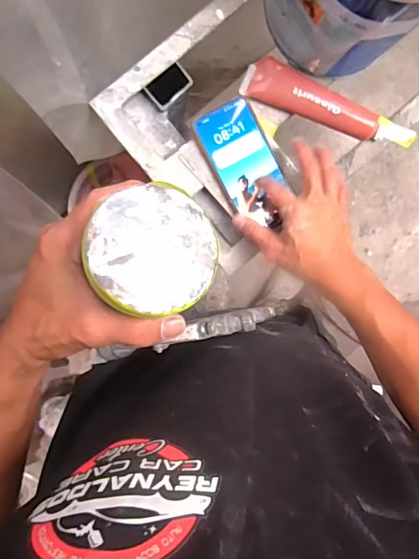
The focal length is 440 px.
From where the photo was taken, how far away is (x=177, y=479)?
0.207 m

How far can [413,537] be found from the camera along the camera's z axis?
0.605 feet

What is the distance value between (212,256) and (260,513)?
144 millimetres

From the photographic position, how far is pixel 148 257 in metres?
0.256

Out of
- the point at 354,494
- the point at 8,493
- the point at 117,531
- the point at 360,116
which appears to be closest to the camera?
the point at 117,531

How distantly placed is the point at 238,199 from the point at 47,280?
0.293m

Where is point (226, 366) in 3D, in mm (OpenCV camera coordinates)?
(13, 62, 315)

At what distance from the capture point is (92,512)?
0.189 meters

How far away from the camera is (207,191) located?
1.788 feet

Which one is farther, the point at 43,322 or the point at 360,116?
the point at 360,116

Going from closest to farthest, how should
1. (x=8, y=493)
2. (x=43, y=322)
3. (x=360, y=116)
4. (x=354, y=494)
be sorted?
(x=354, y=494)
(x=43, y=322)
(x=8, y=493)
(x=360, y=116)

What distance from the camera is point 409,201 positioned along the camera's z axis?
4.417 feet

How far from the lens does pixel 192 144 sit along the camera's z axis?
20.79 inches

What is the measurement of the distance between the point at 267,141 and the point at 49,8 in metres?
0.268

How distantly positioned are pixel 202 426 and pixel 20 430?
15.6 centimetres

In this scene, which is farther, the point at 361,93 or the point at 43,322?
the point at 361,93

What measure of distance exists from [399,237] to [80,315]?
1.294 m

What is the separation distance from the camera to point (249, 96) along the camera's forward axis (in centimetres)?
51.5

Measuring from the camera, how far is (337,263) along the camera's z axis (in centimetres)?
44.5

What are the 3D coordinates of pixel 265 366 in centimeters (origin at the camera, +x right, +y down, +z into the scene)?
(4.1, 6.3, 31.9)

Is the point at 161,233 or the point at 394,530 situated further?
the point at 161,233

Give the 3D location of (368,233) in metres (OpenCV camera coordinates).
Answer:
(0.505, -0.147, 1.361)

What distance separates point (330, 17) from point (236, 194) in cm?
20.5
